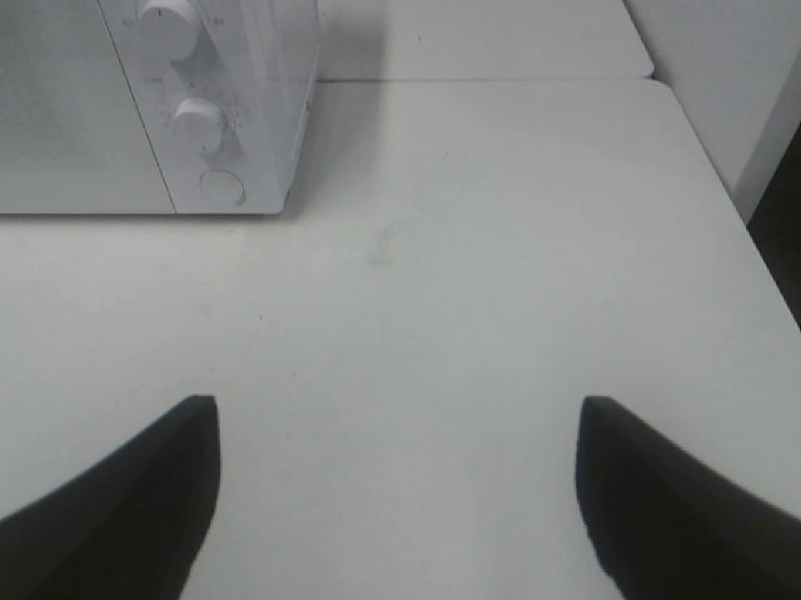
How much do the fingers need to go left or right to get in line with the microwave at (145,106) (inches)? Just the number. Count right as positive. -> -7.1
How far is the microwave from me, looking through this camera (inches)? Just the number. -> 18.3
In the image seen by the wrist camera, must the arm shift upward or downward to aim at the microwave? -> up
